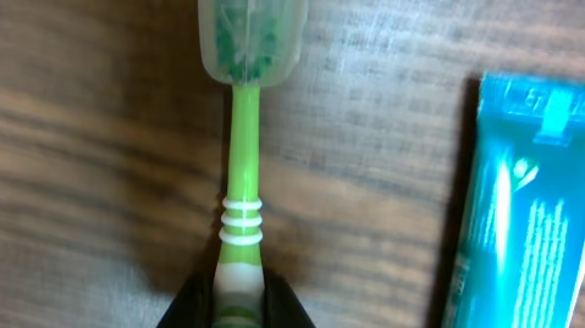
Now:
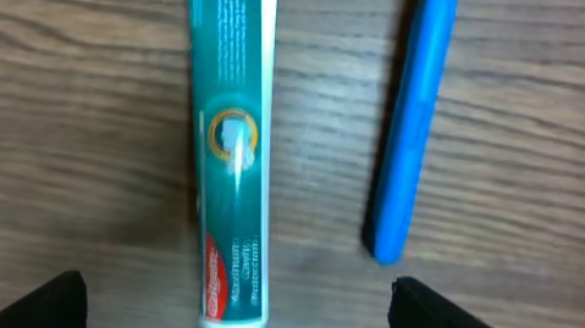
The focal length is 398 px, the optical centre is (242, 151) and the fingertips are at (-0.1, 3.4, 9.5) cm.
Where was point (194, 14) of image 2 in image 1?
[485, 226]
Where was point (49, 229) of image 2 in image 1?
out of view
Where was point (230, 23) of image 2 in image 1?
[541, 256]
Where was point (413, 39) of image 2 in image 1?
out of view
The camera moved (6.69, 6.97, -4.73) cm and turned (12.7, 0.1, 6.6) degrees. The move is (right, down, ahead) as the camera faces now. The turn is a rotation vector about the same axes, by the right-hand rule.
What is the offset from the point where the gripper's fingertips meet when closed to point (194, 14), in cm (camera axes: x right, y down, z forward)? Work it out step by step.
In image 1: (485, 226)
Lens distortion: small
Without the rotation = (485, 226) rotated by (-12.7, -0.1, -6.6) degrees = (512, 291)
Parallax in x = 512 − 194 = 318 px
Pixels from centre = 512 − 242 = 270 px
Depth = (focal length × move right − pixels from centre × move ahead) / parallax = (398 × 6.69 − 270 × (-4.73)) / 318 = (2662.62 − (-1277.1)) / 318 = 3939.72 / 318 = 12.4 cm
Right of the camera = (x − centre x) × depth / focal length = (194 − 242) × 12.4 / 398 = -1.5 cm
Down from the camera = (y − centre y) × depth / focal length = (14 − 151) × 12.4 / 398 = -4.3 cm
Offset = (right, down, depth) − fingertips = (-1.5, -4.3, 12.4) − (-0.1, 3.4, 9.5) = (-1.4, -7.7, 2.9) cm
Between the fingers? no
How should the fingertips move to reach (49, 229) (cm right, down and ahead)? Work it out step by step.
In image 1: out of view, so can't triangulate
Depth by eye ≈ 13.4 cm
Right of the camera = (x − centre x) × depth / focal length = (49 − 242) × 13.4 / 398 = -6.5 cm
Down from the camera = (y − centre y) × depth / focal length = (229 − 151) × 13.4 / 398 = 2.6 cm
Offset = (right, down, depth) − fingertips = (-6.5, 2.6, 13.4) − (-0.1, 3.4, 9.5) = (-6.4, -0.8, 3.9) cm
Between the fingers? no
